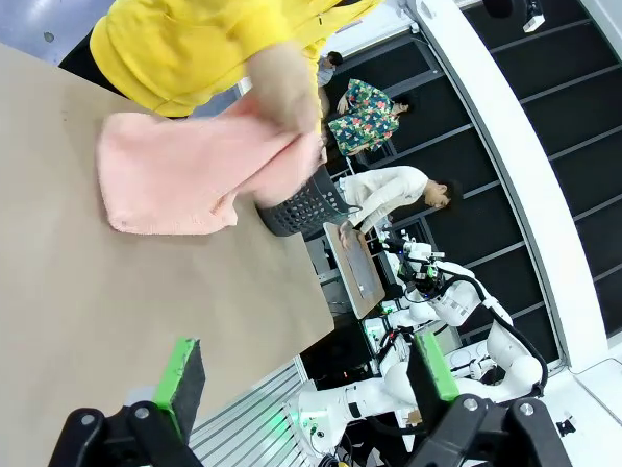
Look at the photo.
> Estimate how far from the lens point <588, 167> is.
About 388.1 cm.
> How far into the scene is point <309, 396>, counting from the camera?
It's roughly 108.3 cm from the lens.
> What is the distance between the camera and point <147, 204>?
It's about 57.0 cm away.
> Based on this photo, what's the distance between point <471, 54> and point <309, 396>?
approx 497.0 cm
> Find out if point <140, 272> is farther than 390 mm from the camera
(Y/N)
Y.
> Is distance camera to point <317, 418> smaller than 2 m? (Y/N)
Y.
